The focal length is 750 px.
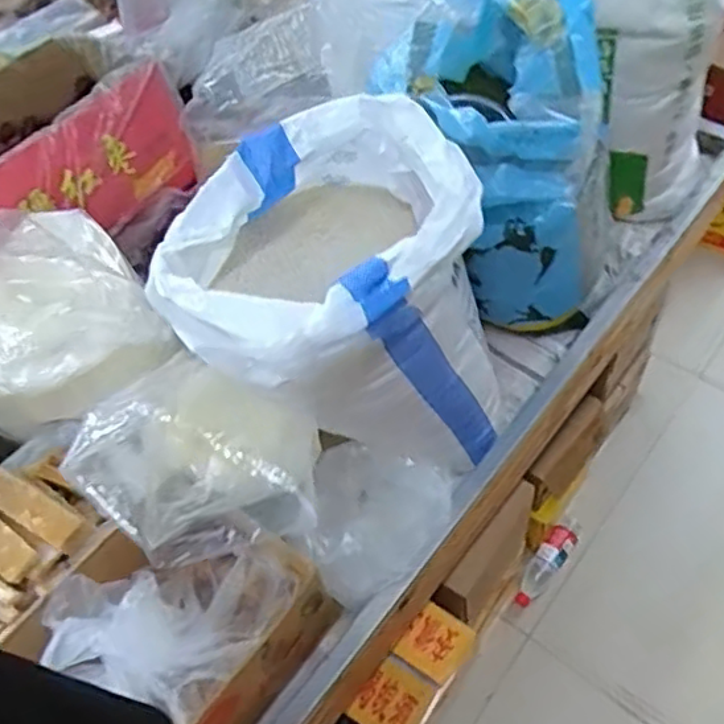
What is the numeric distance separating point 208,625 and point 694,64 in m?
0.933

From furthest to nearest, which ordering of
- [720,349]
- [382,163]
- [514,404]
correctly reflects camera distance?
1. [720,349]
2. [514,404]
3. [382,163]

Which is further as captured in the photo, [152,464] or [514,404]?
[514,404]

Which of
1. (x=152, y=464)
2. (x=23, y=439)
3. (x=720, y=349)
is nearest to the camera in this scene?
(x=152, y=464)

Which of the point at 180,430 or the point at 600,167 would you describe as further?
the point at 600,167

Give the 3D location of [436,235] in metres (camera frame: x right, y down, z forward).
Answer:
(0.067, -0.113, 0.673)

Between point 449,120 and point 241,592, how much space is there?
1.848 feet

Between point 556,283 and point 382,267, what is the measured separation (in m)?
0.437

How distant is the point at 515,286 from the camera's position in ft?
3.257

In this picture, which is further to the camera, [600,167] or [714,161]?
[714,161]

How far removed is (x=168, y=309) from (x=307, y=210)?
0.871 feet

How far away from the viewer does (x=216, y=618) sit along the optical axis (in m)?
0.844

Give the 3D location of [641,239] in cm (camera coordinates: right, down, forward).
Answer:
(44.5, -19.5, 117.7)

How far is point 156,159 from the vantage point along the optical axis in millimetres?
1153

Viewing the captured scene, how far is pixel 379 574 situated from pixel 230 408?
0.841ft

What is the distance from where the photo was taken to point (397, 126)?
733 millimetres

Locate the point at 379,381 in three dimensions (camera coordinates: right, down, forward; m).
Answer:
(0.019, 0.020, 0.784)

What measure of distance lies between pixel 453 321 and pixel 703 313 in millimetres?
1408

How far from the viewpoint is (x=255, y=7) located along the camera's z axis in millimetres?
1406

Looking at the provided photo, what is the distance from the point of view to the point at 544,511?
1531mm

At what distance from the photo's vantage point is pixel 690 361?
1.894m

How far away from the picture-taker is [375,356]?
75.5cm

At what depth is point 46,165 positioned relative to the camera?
105.6 centimetres
